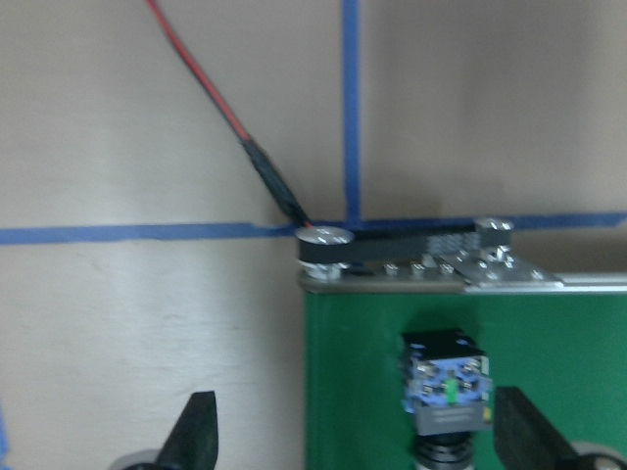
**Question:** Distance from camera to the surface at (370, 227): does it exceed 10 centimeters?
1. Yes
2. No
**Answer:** 1.

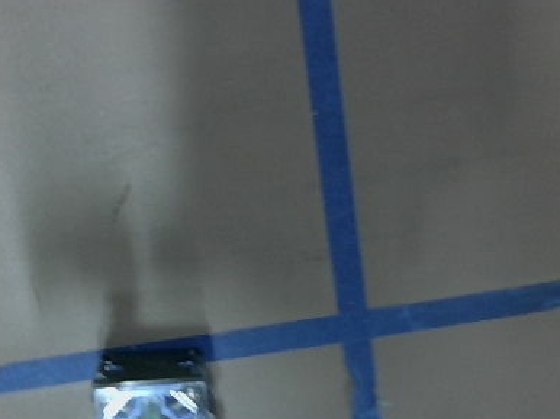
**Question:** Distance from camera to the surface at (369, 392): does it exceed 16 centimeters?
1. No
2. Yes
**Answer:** 2.

